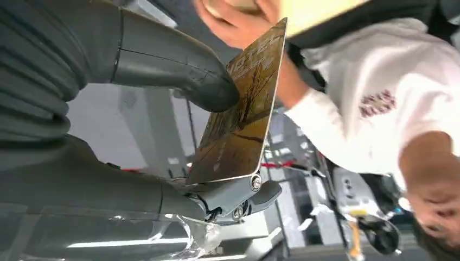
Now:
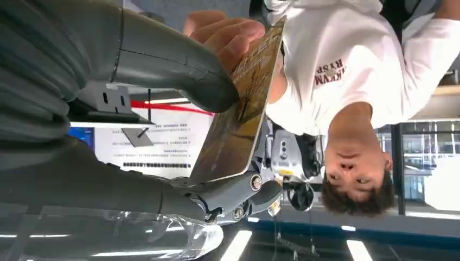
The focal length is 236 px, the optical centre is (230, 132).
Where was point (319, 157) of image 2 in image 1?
[392, 190]
